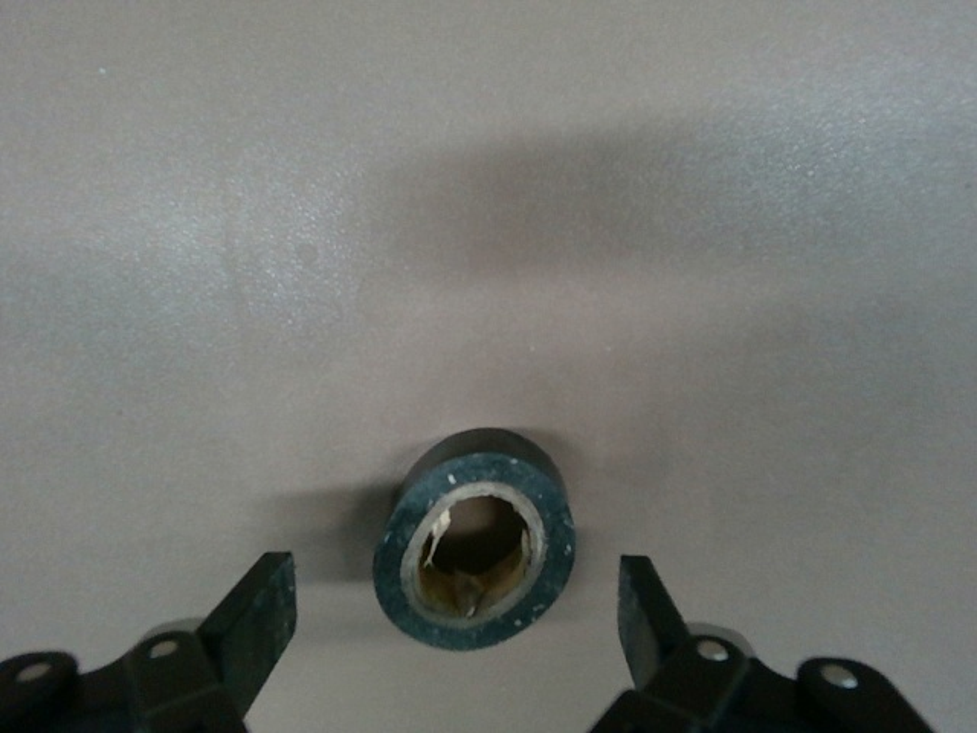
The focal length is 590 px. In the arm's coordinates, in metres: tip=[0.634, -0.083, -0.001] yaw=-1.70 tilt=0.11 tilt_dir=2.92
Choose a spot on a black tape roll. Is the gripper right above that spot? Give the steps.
Black tape roll: at (473, 558)
Where the gripper would land: (456, 596)
Gap right in the image ≈ 0.006 m
Gap up in the image ≈ 0.011 m
Image right, in the arm's axes = (cos(yaw), sin(yaw)) = (cos(-1.70), sin(-1.70)) = (-0.129, -0.992)
Image up, in the arm's axes = (-sin(yaw), cos(yaw)) = (0.992, -0.129)
Move = gap right × image right + gap up × image up = 0.006 × (-0.129, -0.992) + 0.011 × (0.992, -0.129) = (0.010, -0.007) m
Goal = tip + move = (0.634, -0.083) + (0.010, -0.007) = (0.644, -0.090) m
Distance to move = √(0.010² + (-0.007)²) = 0.012 m
Lined up (within 0.02 m)? 0.012 < 0.02, so yes
